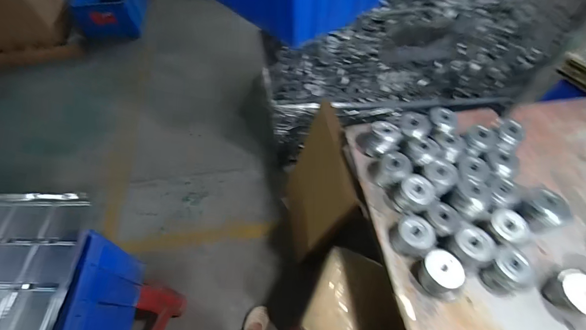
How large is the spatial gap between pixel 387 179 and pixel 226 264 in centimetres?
94.3

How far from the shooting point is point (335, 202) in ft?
4.233

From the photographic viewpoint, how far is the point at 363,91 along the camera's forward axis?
141.9 cm

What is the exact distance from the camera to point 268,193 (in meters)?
1.843

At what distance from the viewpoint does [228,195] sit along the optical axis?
71.30 inches

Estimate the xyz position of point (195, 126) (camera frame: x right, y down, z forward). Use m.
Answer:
(-0.672, -0.265, 2.026)

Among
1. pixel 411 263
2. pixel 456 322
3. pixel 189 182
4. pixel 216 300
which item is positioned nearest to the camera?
pixel 456 322

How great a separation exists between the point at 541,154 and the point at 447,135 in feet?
1.041

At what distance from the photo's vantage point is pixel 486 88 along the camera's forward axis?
1.561 meters

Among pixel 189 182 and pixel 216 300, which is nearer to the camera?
pixel 216 300

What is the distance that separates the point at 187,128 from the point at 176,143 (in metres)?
0.186

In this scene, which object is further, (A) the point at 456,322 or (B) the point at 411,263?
(B) the point at 411,263

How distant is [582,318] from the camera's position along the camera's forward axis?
67.7cm

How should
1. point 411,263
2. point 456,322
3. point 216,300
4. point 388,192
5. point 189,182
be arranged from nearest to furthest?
point 456,322 → point 411,263 → point 388,192 → point 216,300 → point 189,182

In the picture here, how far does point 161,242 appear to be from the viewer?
4.563 ft

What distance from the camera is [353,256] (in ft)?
3.085

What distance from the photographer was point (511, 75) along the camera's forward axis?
158.6cm

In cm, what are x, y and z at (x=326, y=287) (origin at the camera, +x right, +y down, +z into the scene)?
(10.4, 37.7, 90.3)

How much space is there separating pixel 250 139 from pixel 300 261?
3.247ft

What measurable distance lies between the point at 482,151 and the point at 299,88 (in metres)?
0.781

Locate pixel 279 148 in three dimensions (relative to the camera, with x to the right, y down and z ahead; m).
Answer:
(-0.084, -0.100, 1.822)

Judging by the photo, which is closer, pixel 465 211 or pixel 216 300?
pixel 465 211

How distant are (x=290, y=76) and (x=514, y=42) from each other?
120.6cm
